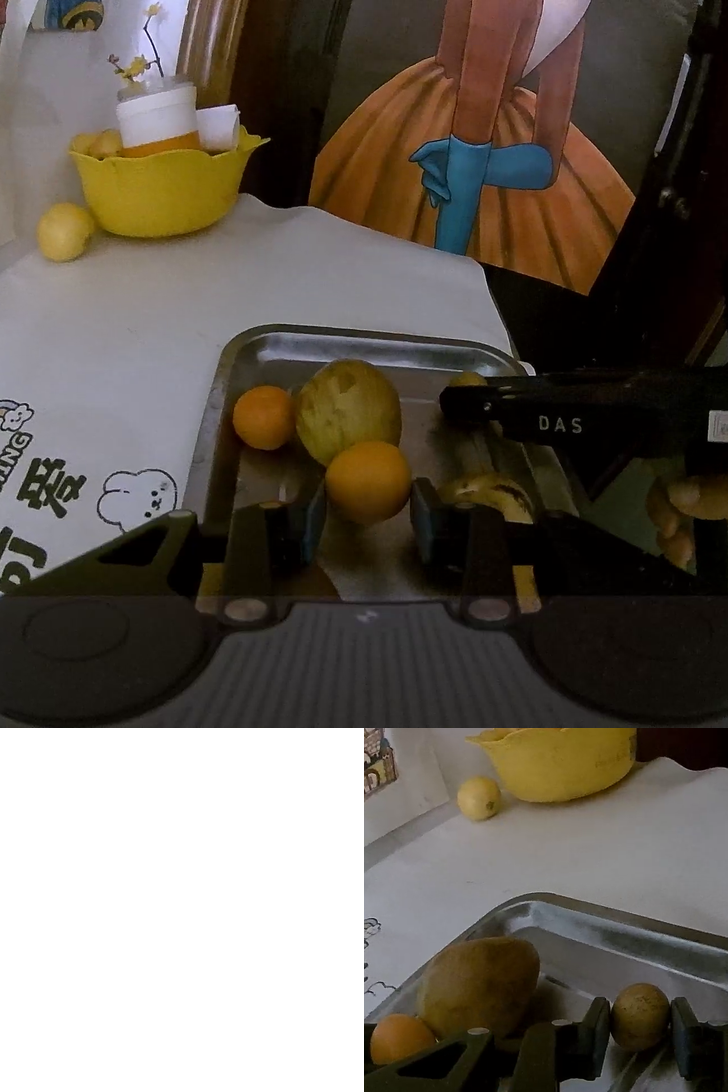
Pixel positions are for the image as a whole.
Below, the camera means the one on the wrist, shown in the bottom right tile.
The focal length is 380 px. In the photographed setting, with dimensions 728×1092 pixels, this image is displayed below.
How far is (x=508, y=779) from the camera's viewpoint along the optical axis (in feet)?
1.402

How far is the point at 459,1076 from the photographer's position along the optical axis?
7.1cm

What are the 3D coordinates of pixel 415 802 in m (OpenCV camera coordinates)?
(-0.176, -0.136, 0.470)

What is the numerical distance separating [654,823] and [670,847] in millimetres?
51

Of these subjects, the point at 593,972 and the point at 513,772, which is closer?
the point at 593,972

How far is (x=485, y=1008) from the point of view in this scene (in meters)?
0.169

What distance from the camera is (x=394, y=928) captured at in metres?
0.326

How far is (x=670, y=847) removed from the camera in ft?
0.978

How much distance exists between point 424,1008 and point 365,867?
35.5cm

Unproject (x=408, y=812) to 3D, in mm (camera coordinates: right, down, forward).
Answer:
(-184, -123, 468)

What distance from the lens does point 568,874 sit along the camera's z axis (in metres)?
0.308

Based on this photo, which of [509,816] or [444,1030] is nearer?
[444,1030]

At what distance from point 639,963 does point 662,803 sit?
22.5 centimetres

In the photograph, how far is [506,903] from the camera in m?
0.280

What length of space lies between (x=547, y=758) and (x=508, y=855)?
0.355 feet

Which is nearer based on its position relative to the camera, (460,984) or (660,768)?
(460,984)

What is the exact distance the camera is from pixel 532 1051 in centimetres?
8.5
